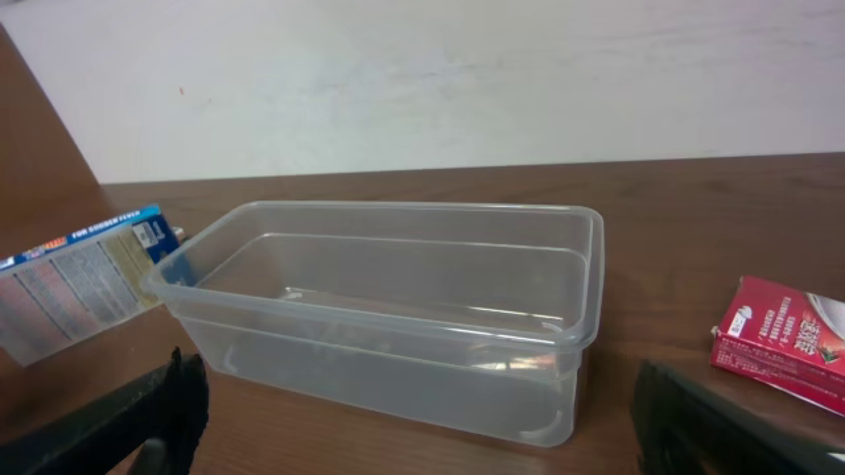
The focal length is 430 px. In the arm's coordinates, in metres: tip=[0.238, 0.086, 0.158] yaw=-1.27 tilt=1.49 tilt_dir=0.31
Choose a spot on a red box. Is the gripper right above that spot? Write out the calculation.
Red box: at (779, 347)
Spot straight below the gripper: below the picture
Offset right in the picture ≈ 0.181 m
Offset up in the picture ≈ 0.118 m
Picture right, in the arm's axes = (cos(yaw), sin(yaw)) = (cos(-1.27), sin(-1.27)) = (0.296, -0.955)
Picture up, in the arm's axes = (-sin(yaw), cos(yaw)) = (0.955, 0.296)
Move = offset right × picture right + offset up × picture up = 0.181 × (0.296, -0.955) + 0.118 × (0.955, 0.296) = (0.166, -0.138) m
Goal = tip + move = (0.238, 0.086) + (0.166, -0.138) = (0.404, -0.052) m
Length of the move = √(0.166² + (-0.138)²) = 0.216 m
Lined up (within 0.02 m)? 0.216 ≥ 0.02, so no
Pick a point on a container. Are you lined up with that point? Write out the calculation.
Container: at (321, 271)
Spot straight below the gripper: below the picture
Offset right in the picture ≈ -0.123 m
Offset up in the picture ≈ 0.271 m
Picture right, in the arm's axes = (cos(yaw), sin(yaw)) = (cos(-1.27), sin(-1.27)) = (0.296, -0.955)
Picture up, in the arm's axes = (-sin(yaw), cos(yaw)) = (0.955, 0.296)
Move = offset right × picture right + offset up × picture up = -0.123 × (0.296, -0.955) + 0.271 × (0.955, 0.296) = (0.222, 0.198) m
Goal = tip + move = (0.238, 0.086) + (0.222, 0.198) = (0.460, 0.284) m
Length of the move = √(0.222² + 0.198²) = 0.297 m
Lined up (within 0.02 m)? 0.297 ≥ 0.02, so no
